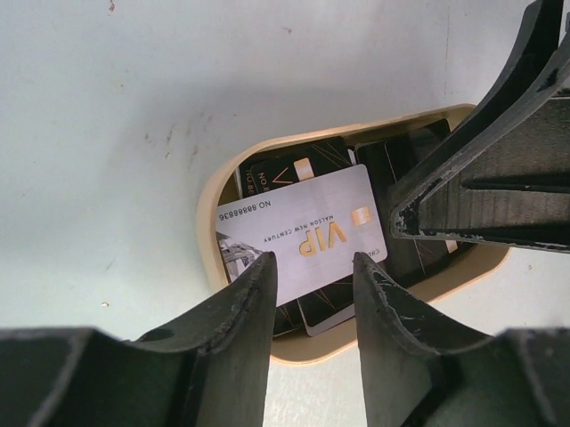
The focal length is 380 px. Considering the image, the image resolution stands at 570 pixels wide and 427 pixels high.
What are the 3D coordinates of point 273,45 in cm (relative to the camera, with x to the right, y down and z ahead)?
(-0.6, -9.2, 21.0)

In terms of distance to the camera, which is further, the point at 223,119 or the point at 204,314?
the point at 223,119

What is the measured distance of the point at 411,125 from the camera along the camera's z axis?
0.699 feet

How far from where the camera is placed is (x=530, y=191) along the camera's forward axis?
0.137 m

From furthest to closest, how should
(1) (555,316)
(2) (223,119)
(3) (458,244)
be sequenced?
1. (1) (555,316)
2. (3) (458,244)
3. (2) (223,119)

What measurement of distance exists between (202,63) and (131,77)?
0.034 metres

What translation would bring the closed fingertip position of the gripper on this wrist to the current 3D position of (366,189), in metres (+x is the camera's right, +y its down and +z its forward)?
(0.032, -0.031, 0.053)

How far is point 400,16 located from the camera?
0.244 metres

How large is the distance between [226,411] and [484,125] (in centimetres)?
14.9

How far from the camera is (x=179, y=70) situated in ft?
0.624

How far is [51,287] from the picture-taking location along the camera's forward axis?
170 mm

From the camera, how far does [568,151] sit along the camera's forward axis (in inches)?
5.24

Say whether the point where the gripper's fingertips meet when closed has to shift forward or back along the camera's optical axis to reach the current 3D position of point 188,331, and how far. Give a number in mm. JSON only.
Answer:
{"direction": "back", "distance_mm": 73}

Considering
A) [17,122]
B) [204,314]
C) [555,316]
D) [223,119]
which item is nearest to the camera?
[204,314]

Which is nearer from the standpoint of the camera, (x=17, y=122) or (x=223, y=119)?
(x=17, y=122)

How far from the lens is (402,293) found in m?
0.098

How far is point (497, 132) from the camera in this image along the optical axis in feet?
0.442

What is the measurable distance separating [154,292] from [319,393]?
112 mm

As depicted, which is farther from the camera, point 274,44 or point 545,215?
point 274,44

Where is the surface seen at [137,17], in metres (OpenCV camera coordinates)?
(-0.068, -0.091, 0.183)

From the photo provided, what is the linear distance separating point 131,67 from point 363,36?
0.447 feet

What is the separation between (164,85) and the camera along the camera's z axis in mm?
188

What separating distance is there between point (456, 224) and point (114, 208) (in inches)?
5.90

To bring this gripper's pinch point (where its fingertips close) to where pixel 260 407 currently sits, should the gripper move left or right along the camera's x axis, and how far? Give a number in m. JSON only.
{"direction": "left", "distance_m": 0.018}

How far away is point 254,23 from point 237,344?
7.15 inches

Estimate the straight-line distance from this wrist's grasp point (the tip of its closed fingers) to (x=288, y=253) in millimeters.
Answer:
37

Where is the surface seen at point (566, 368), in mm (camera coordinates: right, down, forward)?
(23, 13, 30)
